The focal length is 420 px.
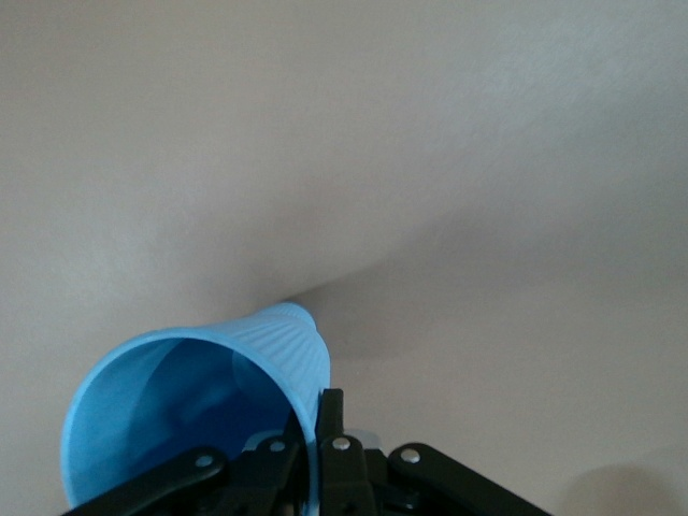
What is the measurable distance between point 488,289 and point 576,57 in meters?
0.190

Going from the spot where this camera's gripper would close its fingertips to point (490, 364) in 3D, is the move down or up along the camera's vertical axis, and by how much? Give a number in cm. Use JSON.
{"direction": "down", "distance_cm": 3.2}

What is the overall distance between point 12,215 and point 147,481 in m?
0.381

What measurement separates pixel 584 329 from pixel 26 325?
0.504 meters

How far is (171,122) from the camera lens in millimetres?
346

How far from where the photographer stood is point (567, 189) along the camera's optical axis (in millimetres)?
328

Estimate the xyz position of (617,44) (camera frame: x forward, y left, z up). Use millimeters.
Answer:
(307, -202, 160)

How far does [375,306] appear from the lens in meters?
0.360

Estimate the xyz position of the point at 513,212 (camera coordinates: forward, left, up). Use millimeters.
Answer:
(336, -135, 38)

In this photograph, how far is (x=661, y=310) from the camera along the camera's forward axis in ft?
1.107

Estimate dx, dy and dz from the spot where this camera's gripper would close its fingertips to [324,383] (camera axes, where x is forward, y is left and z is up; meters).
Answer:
(0.022, -0.001, 0.005)

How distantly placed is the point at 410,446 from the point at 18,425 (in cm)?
46.6

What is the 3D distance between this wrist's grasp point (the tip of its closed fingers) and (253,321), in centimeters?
8.0

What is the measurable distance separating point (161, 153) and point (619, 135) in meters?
0.369

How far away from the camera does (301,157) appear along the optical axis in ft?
1.125

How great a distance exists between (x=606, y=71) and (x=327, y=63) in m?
0.213

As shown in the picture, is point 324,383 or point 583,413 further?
point 583,413

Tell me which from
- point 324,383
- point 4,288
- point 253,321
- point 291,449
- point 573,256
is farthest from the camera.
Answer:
point 4,288

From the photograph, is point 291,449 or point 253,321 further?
point 253,321

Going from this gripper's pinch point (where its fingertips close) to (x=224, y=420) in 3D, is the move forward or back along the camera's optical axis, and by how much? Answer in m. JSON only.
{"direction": "forward", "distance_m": 0.039}

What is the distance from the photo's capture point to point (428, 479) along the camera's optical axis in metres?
0.099

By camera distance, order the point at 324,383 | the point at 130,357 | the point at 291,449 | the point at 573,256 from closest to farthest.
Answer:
1. the point at 291,449
2. the point at 130,357
3. the point at 324,383
4. the point at 573,256

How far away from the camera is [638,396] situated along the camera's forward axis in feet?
1.155

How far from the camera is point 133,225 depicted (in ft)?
1.195

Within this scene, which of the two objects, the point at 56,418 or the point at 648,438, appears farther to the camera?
the point at 56,418

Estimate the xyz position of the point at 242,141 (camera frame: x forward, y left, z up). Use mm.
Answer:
(344, 86, 98)

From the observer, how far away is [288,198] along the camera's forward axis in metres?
0.349
